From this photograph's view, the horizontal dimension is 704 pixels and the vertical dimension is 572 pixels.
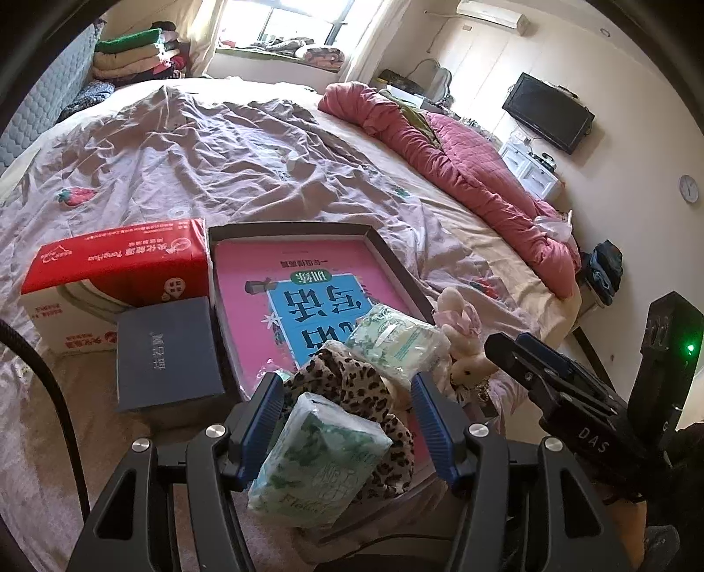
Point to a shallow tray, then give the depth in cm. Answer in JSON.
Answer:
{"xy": [396, 268], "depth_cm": 34.8}

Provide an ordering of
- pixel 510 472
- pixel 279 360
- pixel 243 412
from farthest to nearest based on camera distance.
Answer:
pixel 279 360 → pixel 243 412 → pixel 510 472

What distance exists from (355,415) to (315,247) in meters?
0.246

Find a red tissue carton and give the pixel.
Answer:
[115,273]

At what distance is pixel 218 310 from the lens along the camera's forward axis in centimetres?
19.9

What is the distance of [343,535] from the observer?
0.438ft

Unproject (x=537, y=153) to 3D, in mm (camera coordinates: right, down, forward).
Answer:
(1646, -1352, 1651)

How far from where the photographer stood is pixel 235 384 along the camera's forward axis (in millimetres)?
178

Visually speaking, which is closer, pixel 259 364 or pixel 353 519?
pixel 353 519

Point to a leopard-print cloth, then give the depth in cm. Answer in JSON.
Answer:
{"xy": [352, 391], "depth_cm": 14.8}

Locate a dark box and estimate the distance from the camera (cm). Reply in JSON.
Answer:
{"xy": [167, 352], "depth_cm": 14.4}

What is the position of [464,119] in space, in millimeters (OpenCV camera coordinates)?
(1172, -1907, 2066)

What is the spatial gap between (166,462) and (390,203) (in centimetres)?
54.6

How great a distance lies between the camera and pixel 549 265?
2.071 ft

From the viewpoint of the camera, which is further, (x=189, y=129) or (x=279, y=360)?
(x=189, y=129)

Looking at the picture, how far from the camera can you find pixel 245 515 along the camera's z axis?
5.40 inches

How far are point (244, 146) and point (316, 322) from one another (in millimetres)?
449

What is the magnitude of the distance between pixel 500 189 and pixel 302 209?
2.423 ft

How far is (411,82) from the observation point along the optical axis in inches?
95.66

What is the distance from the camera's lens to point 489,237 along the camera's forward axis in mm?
665

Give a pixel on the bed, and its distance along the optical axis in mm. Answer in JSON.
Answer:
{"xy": [219, 154], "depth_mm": 429}

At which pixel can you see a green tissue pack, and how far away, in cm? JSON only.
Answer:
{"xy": [318, 460], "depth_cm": 11.5}

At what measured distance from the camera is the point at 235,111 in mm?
598
